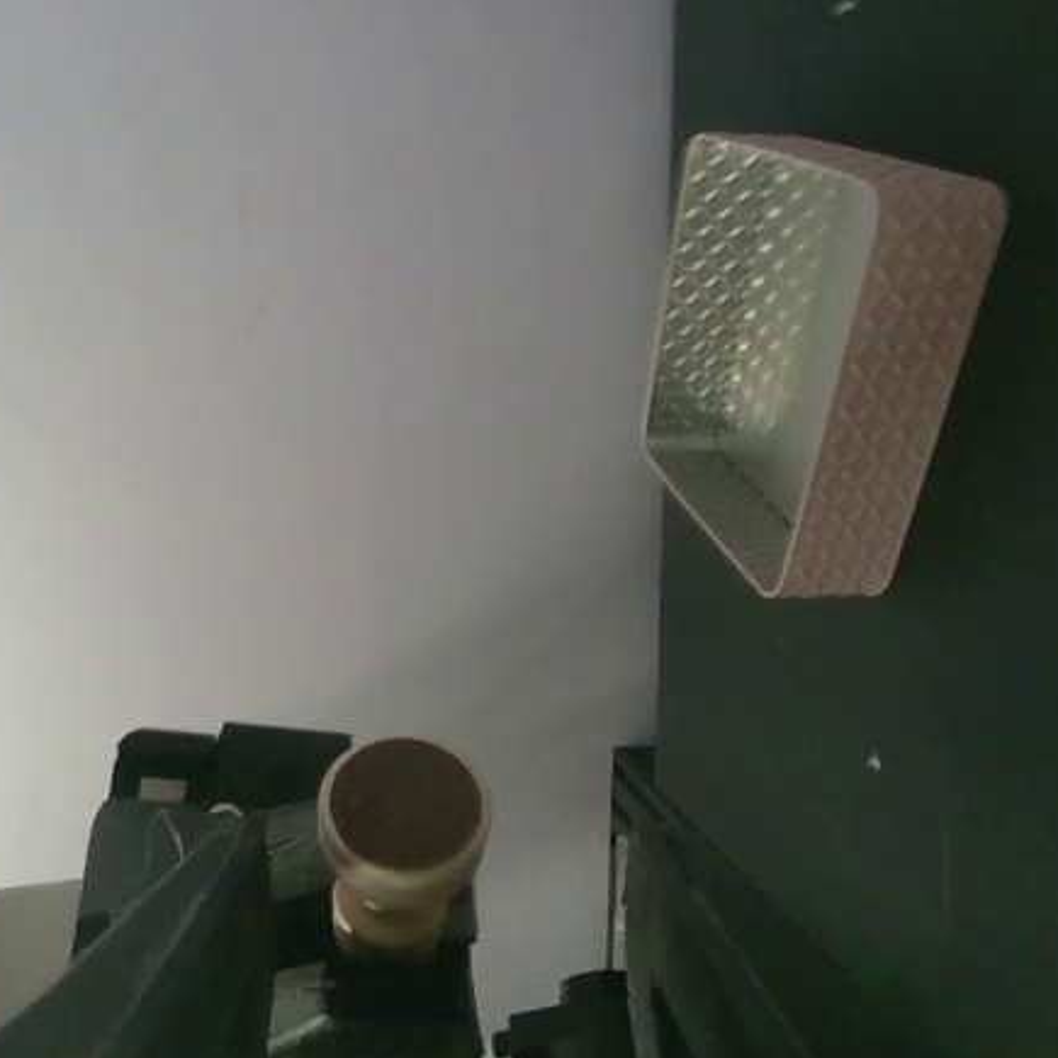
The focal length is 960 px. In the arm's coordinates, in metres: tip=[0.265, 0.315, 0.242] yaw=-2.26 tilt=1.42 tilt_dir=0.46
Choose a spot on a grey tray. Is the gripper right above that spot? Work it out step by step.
Grey tray: pixel (830, 266)
Where the gripper would land: (450, 873)
Gap right in the picture: about -0.325 m, after correcting for the viewing angle (in raw pixels, the point is right of the landing spot)
Gap up in the picture: about 0.147 m
Picture right, in the arm's axes = (cos(yaw), sin(yaw)) = (cos(-2.26), sin(-2.26)) = (-0.636, -0.772)
Picture up, in the arm's axes = (-sin(yaw), cos(yaw)) = (0.772, -0.636)
Move = gap right * picture right + gap up * picture up = -0.325 * (-0.636, -0.772) + 0.147 * (0.772, -0.636) = (0.320, 0.157) m
Target = tip + move = (0.265, 0.315) + (0.320, 0.157) = (0.585, 0.472) m
Distance to move = sqrt(0.320^2 + 0.157^2) = 0.356 m
Lined up (within 0.02 m)? 0.356 >= 0.02, so no
